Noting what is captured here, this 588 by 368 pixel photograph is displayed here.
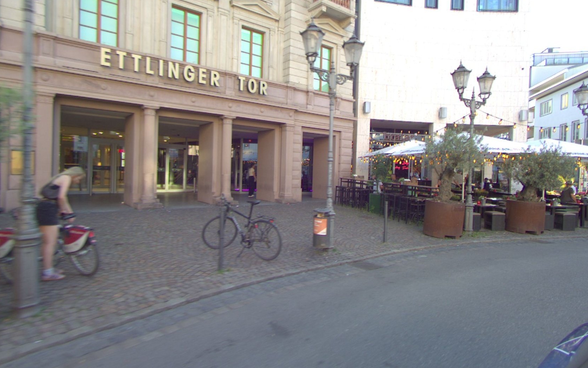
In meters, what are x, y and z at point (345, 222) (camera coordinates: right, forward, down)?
(1.53, 10.52, 1.11)

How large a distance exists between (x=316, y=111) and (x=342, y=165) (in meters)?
2.94

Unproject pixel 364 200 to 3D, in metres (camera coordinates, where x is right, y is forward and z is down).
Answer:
(2.76, 13.78, 0.60)

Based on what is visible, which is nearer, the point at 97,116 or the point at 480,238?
the point at 480,238

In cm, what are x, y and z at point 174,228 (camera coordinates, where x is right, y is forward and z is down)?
(-290, 841, 104)

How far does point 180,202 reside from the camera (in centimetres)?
1340

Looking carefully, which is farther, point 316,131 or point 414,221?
point 316,131

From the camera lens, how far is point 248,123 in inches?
560

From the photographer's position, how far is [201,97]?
40.7 ft

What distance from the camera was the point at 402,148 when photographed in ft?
44.1

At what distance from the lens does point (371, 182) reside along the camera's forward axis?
13.5 m

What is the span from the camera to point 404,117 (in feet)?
61.7

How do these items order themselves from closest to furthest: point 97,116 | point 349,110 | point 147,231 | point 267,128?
1. point 147,231
2. point 97,116
3. point 267,128
4. point 349,110

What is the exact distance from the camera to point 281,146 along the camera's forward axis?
1519cm

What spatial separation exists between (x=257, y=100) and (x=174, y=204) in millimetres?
4979

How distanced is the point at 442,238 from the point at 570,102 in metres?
38.4

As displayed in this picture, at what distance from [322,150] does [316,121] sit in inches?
87.4

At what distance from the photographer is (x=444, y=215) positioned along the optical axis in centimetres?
898

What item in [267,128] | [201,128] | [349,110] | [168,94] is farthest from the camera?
[349,110]

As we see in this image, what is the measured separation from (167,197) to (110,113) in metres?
4.27

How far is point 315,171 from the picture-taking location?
720 inches

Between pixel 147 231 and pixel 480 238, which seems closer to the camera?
pixel 147 231

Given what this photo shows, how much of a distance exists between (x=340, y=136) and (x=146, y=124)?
9.19 m
